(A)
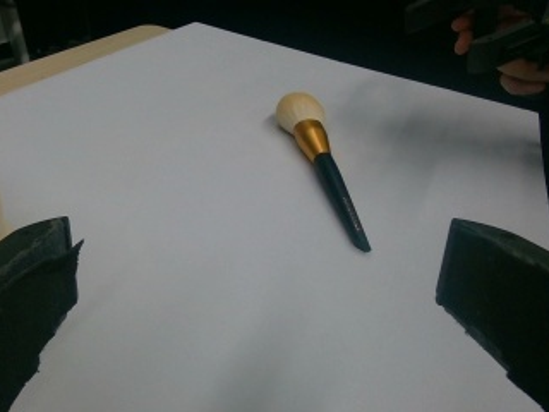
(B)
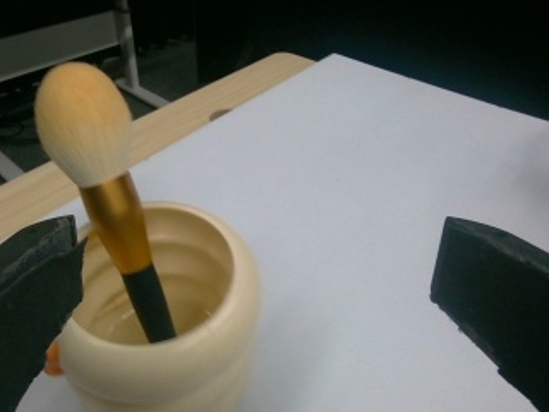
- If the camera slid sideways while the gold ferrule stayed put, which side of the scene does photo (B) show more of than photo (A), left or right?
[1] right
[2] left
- 1
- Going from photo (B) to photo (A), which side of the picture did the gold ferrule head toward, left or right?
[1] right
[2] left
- 1
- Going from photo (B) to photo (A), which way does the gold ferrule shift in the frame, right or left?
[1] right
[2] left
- 1
